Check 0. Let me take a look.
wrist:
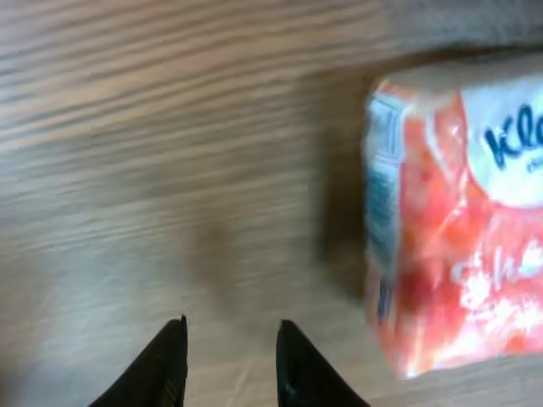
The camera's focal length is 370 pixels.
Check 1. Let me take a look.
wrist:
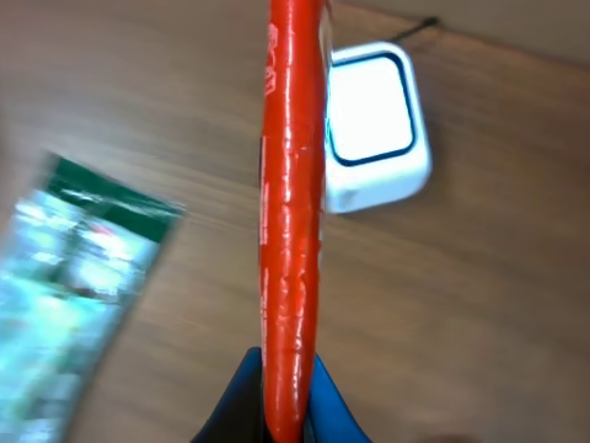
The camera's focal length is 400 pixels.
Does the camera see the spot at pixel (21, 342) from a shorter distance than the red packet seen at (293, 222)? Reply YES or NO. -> NO
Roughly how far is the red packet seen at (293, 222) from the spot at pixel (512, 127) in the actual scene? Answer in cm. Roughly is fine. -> 41 cm
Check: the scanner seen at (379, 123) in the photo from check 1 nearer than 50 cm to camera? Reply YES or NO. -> YES
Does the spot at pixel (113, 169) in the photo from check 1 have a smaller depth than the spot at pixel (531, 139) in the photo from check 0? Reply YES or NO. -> NO
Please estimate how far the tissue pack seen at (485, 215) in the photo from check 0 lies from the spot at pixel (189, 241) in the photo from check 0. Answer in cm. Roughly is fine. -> 7 cm
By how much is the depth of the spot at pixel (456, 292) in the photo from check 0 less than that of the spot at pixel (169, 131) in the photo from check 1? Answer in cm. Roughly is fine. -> 32 cm
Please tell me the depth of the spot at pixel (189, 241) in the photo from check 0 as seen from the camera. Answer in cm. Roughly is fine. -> 10 cm
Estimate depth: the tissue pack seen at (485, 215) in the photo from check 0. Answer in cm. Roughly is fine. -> 8 cm
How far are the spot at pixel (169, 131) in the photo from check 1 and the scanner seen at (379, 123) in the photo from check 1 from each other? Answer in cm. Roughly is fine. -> 21 cm
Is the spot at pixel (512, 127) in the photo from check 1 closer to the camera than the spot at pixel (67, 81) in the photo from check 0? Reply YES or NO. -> NO
